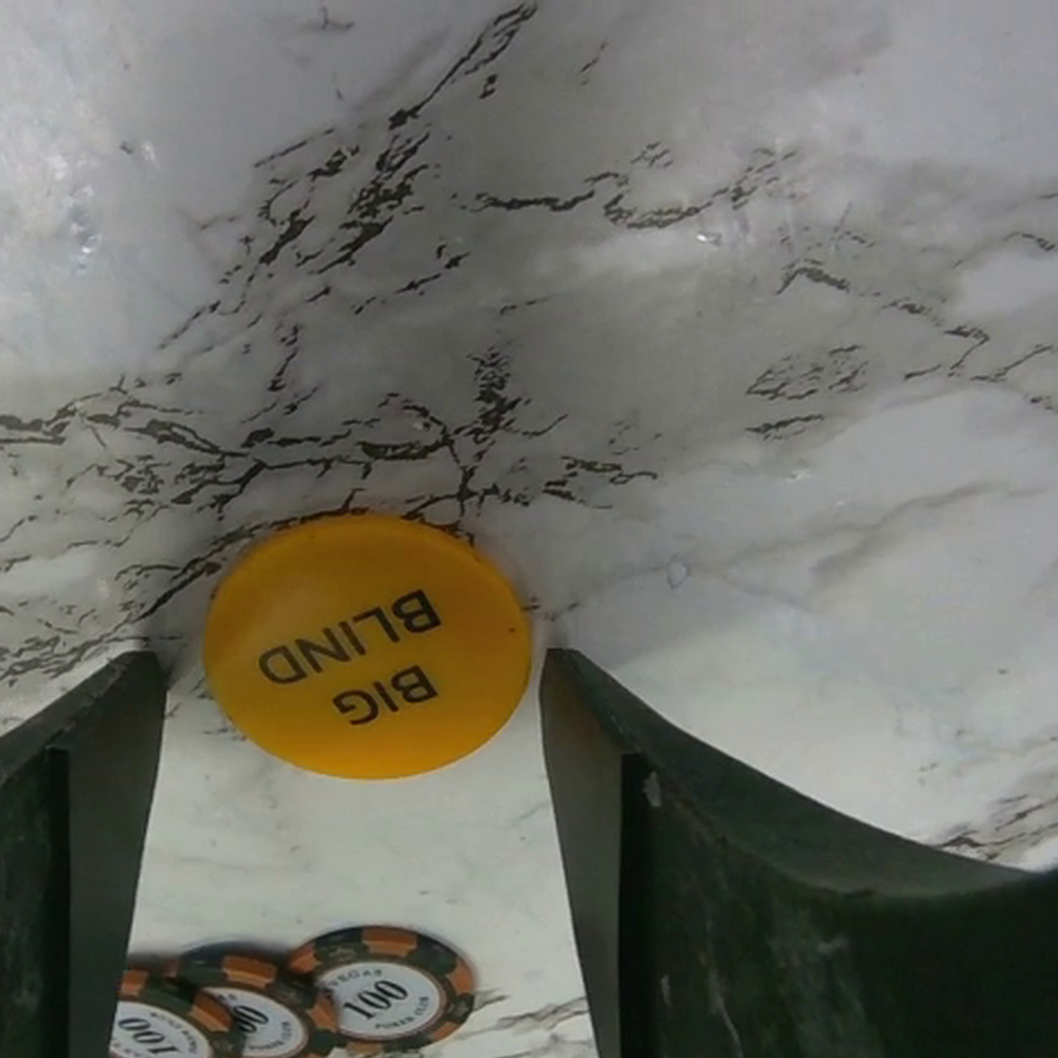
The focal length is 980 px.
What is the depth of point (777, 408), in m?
0.126
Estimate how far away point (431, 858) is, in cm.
17.6
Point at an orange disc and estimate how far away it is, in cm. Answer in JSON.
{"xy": [368, 629], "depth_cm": 14.3}
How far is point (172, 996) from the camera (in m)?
0.192
